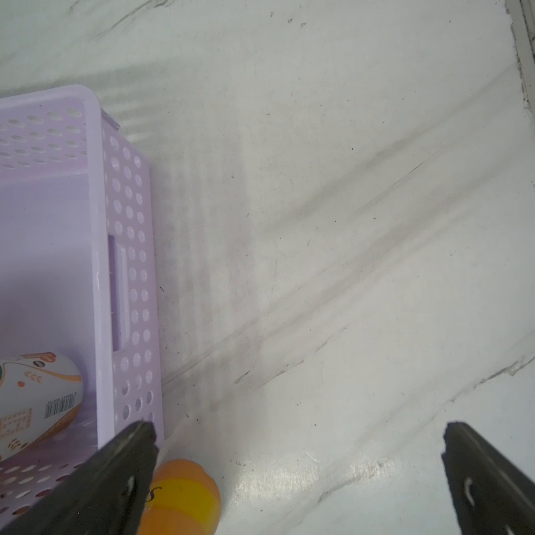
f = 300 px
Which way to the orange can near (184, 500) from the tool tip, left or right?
left
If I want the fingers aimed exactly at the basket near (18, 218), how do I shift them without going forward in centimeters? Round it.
left by 26, up by 0
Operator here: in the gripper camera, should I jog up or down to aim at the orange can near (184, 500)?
down
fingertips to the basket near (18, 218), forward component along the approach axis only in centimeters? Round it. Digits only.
20
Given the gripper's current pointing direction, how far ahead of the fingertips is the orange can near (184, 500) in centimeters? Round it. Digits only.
5
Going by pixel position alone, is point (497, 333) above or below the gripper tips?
above
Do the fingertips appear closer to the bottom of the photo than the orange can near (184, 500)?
no
